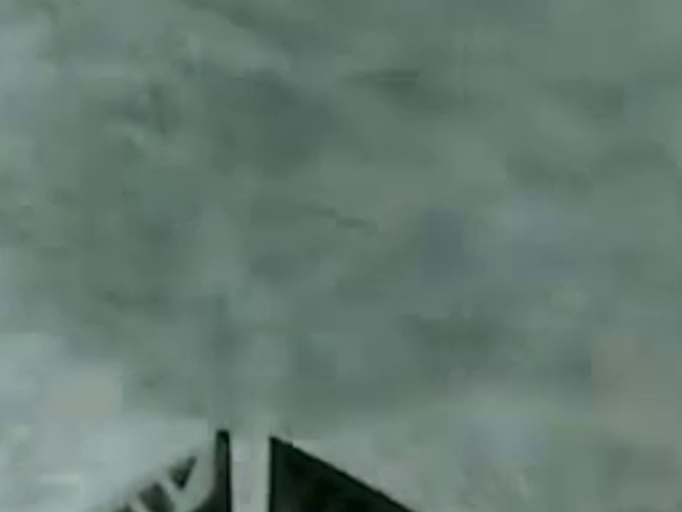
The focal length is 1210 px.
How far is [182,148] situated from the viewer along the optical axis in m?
0.104

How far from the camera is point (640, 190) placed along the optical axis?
0.342 feet

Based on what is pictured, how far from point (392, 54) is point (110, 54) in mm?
24

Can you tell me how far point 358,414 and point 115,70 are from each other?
0.038 meters

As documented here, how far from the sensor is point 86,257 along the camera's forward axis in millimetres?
108

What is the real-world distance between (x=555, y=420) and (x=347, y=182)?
29 mm

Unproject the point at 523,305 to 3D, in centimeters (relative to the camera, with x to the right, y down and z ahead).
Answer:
(1.6, 0.4, 10.8)

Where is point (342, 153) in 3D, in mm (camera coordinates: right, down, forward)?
(0, -9, 104)

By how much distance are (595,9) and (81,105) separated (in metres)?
0.044

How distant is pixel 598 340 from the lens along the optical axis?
109mm

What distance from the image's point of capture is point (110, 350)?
0.110 m

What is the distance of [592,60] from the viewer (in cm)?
10.1

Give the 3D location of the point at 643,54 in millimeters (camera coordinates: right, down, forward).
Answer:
(25, -17, 101)

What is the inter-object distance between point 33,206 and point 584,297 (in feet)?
0.162

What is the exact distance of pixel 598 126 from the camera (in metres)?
0.103

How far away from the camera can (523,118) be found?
0.103 m

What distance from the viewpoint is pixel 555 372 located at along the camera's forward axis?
0.110m
